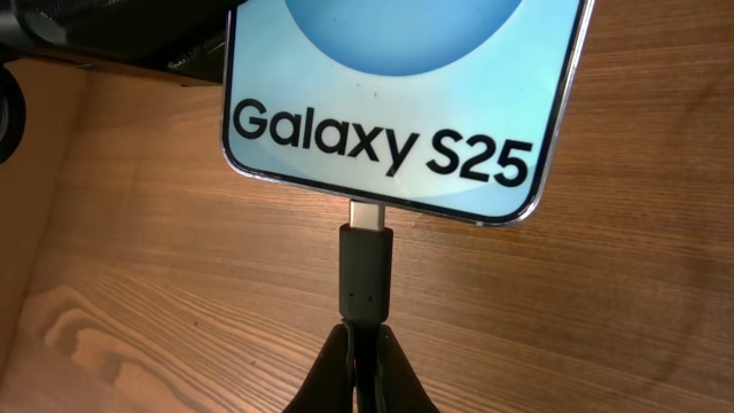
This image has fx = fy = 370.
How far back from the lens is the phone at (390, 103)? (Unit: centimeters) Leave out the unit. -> 7.5
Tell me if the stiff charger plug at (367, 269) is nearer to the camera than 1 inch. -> No.
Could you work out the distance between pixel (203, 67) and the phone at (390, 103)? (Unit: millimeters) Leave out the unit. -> 62
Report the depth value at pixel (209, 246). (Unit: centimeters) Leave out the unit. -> 46.5
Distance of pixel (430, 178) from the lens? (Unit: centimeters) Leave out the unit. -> 7.5
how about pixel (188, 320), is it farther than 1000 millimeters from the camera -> No.
